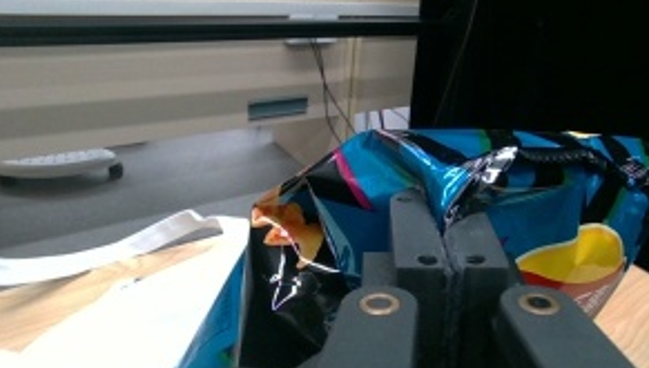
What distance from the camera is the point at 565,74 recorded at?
52.37 inches

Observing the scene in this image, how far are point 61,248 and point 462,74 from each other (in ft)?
4.190

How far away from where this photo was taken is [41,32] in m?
1.000

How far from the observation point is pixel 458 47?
144.9 cm

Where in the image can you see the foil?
(540, 195)

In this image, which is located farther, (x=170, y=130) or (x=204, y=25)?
(x=170, y=130)

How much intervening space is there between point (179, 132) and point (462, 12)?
907 mm

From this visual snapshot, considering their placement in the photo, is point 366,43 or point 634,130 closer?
point 634,130

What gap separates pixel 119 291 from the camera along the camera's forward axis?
0.361 metres

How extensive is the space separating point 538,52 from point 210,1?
36.99 inches

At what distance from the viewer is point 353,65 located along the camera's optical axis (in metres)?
1.646

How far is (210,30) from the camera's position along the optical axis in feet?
3.661

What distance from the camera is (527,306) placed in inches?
2.67

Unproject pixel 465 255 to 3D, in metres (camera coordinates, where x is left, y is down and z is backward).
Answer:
(-0.025, 0.013, -0.083)

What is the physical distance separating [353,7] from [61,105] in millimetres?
838

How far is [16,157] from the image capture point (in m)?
1.308

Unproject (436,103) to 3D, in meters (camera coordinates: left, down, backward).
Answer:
(-0.362, -0.258, -1.537)

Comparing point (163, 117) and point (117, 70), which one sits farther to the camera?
point (163, 117)
